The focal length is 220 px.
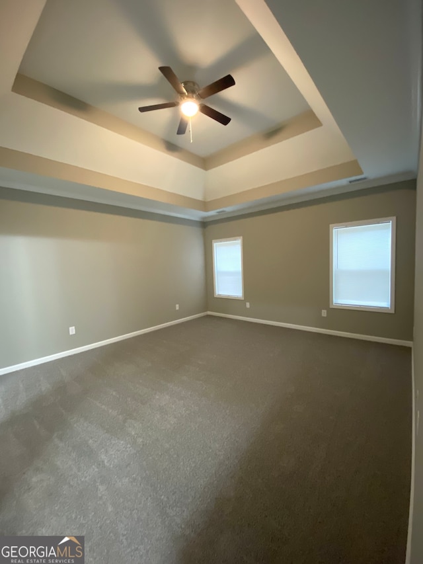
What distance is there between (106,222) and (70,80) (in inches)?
83.6

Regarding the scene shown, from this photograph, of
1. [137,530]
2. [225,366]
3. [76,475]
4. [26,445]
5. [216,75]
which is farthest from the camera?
[225,366]

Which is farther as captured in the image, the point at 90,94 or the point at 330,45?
the point at 90,94

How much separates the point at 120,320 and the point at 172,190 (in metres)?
2.75

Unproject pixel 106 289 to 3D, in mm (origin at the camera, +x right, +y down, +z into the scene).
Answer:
(-1986, 149, 4164)

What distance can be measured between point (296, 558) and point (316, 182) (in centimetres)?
411

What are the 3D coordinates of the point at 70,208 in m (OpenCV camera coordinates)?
(-2.37, -1.23, 3.71)

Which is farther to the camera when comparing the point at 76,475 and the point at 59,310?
the point at 59,310

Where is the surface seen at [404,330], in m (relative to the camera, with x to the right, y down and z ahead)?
(3.02, 0.76, 3.46)

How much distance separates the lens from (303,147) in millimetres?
3328

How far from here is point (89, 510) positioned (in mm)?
1286

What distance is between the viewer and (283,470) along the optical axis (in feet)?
4.90

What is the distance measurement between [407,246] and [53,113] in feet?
16.4

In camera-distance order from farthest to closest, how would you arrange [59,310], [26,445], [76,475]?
1. [59,310]
2. [26,445]
3. [76,475]

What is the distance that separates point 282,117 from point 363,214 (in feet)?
6.70

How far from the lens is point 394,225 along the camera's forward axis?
11.2 feet

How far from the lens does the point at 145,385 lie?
8.68 ft

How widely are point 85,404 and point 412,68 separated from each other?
384 centimetres

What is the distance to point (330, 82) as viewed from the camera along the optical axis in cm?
156

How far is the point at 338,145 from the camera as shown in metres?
3.18

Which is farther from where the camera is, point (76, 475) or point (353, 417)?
point (353, 417)

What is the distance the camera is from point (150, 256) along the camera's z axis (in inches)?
191

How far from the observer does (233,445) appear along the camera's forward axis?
1.72 meters
